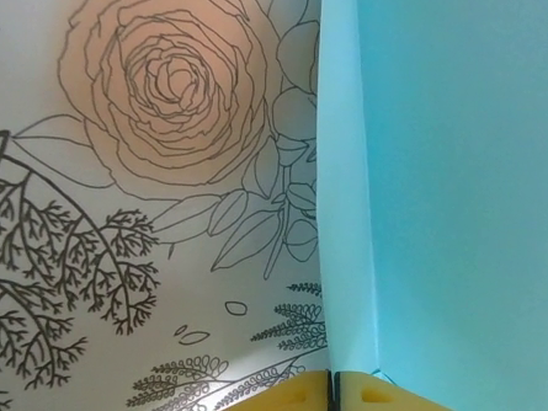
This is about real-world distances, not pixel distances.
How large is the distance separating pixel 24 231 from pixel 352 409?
2.32 inches

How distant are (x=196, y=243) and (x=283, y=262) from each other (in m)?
0.021

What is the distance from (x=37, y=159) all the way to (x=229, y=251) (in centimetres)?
3.8

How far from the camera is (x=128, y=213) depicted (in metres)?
0.088

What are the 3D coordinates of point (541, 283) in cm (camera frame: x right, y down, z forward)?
(5.7, 1.7, 9.6)

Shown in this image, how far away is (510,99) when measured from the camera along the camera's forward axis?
9.2 centimetres

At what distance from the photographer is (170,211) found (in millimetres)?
91

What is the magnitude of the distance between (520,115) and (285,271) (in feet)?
0.193

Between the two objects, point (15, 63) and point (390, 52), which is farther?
point (390, 52)

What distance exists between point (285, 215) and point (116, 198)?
1.36 inches

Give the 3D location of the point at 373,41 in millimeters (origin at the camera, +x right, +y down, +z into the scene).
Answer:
(22, -36, 103)

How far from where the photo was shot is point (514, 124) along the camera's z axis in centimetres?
9.3

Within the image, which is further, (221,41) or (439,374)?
(439,374)

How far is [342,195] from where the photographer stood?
0.106 meters

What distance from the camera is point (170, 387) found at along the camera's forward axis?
3.84 inches

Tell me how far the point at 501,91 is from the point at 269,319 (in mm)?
69

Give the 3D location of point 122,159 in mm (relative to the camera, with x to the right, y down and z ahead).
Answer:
(-26, -8, 86)

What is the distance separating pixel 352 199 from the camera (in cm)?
10.8

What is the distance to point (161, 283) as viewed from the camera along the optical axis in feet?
0.305

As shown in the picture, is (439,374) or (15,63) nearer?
(15,63)

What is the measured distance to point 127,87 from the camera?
3.31 inches
